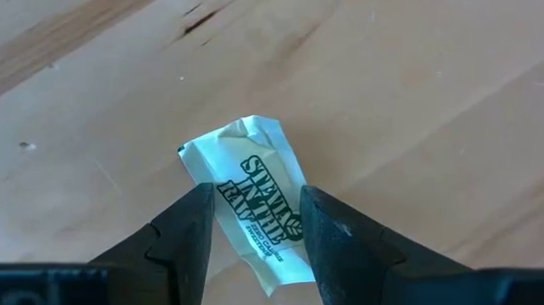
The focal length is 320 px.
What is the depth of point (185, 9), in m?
0.091
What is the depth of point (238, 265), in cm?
11.0
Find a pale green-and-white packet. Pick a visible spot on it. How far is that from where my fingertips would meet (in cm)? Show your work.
Where the fingertips would meet: pixel (260, 202), depth ≈ 11.0 cm
Pale green-and-white packet: pixel (241, 158), depth ≈ 9.9 cm
Ahead = object depth − fingertip depth = 9.9 − 11.0 = -1.1 cm
Right of the fingertips ≈ -0.7 cm
Down from the fingertips ≈ -1.5 cm
Straight-line distance = √(ahead² + right² + down²) = √((-1.1)² + (-0.7)² + (-1.5)²) = 2.0 cm
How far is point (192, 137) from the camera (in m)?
0.099
